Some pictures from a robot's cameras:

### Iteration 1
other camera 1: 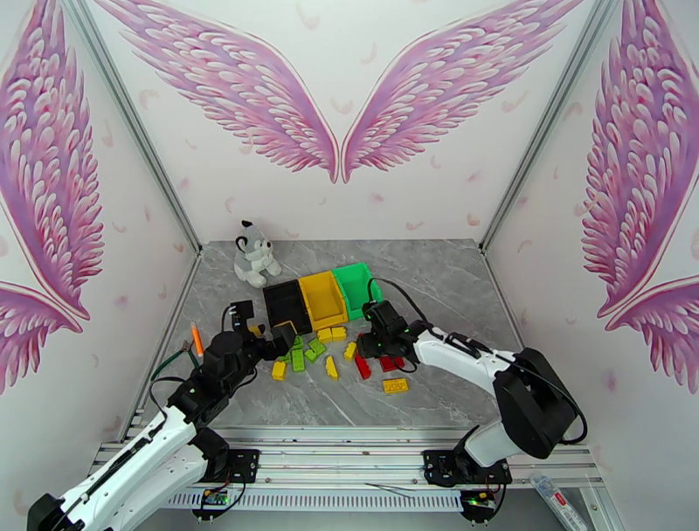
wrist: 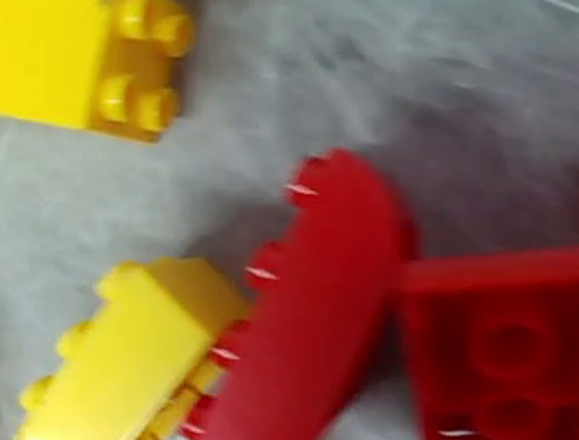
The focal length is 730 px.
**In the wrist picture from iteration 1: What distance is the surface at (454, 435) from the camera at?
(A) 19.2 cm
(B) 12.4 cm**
B

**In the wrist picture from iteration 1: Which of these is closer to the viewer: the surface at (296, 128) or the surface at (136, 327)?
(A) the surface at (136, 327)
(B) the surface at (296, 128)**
A


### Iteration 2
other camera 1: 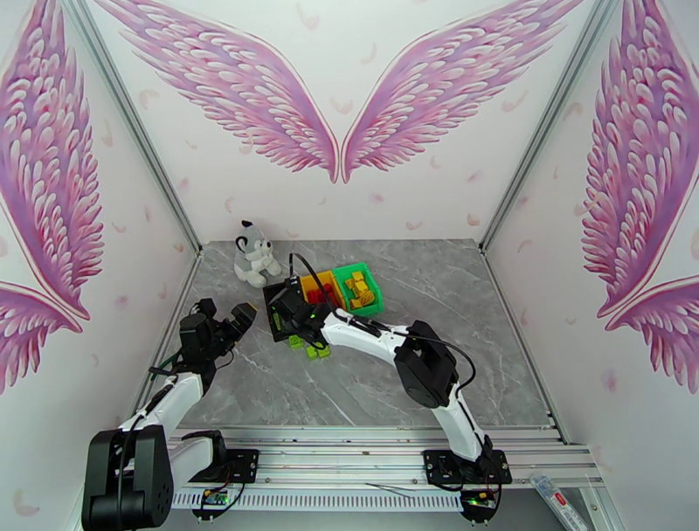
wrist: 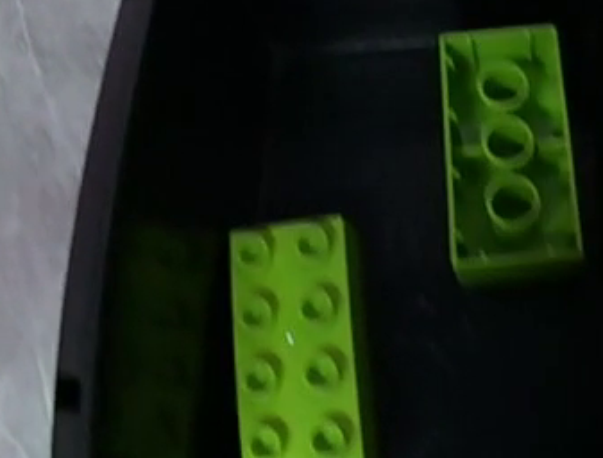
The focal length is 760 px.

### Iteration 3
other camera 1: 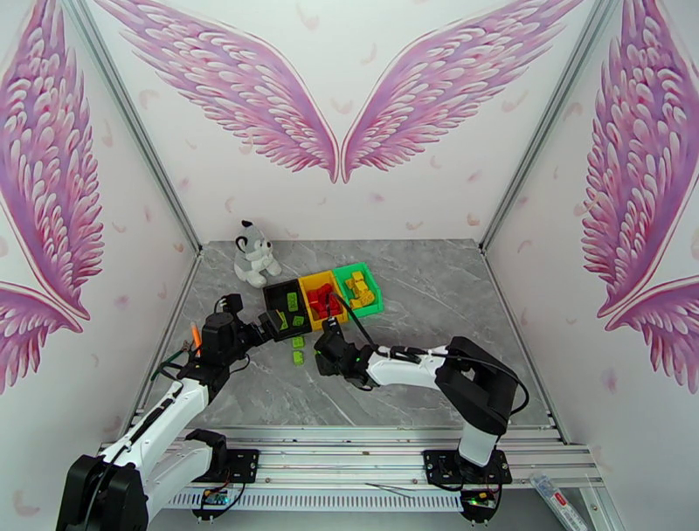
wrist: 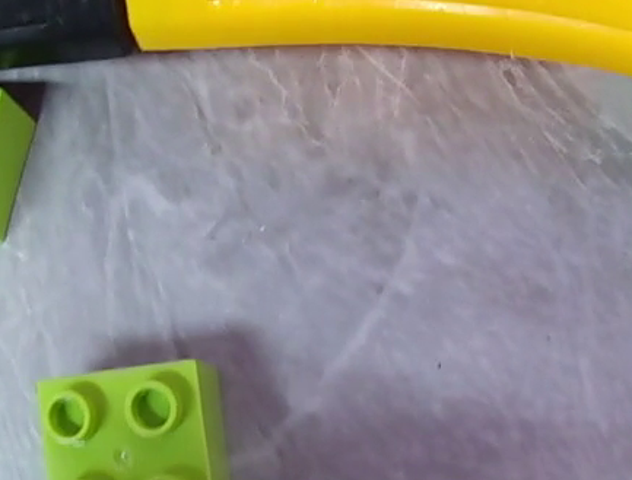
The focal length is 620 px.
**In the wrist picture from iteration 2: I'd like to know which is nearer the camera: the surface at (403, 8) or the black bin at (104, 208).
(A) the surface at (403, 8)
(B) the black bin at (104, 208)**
B

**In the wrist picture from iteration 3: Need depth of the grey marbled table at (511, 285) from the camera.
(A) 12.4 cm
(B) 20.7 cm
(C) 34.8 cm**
A

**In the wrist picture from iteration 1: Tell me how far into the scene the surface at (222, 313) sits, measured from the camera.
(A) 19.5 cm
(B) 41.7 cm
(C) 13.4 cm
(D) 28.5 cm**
C

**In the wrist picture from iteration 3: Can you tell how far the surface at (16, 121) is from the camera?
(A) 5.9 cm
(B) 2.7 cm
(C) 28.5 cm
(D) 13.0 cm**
D

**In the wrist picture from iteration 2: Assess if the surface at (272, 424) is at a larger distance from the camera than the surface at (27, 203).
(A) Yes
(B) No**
B

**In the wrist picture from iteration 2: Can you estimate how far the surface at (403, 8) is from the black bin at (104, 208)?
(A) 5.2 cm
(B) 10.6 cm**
B

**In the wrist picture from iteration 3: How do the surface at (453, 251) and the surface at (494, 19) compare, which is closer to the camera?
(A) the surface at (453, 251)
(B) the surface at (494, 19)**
B

